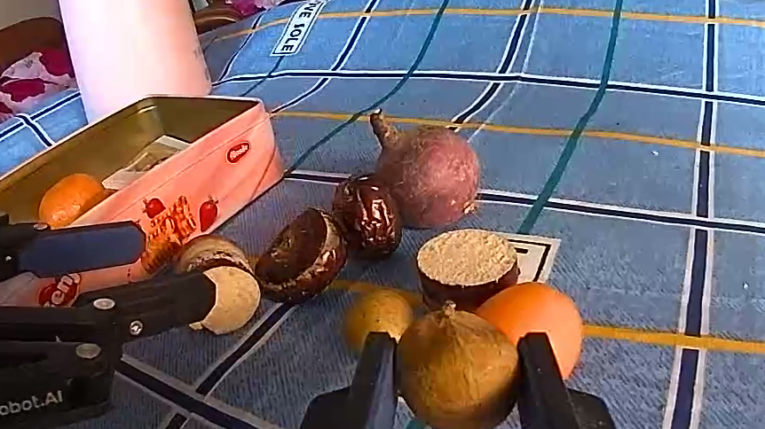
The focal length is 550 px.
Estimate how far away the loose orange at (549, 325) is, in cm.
16.8
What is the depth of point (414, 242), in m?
0.245
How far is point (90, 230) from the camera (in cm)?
19.2
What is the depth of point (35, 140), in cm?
44.1
